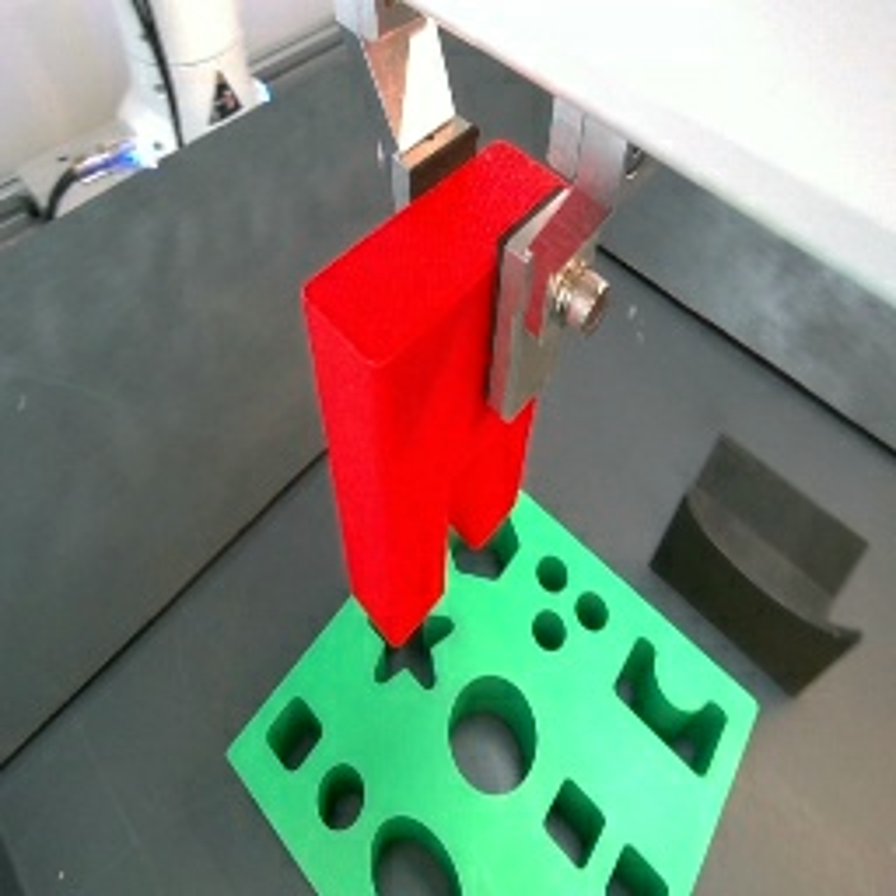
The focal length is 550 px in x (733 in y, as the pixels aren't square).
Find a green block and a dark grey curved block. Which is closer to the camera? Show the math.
Green block: pixel (684, 810), depth ≈ 30.7 cm
Dark grey curved block: pixel (761, 558), depth ≈ 43.1 cm
Compare the depths: 30.7 < 43.1
Closer: green block
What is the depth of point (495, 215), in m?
0.134
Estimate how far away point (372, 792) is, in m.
0.307
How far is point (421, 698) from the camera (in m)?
0.332
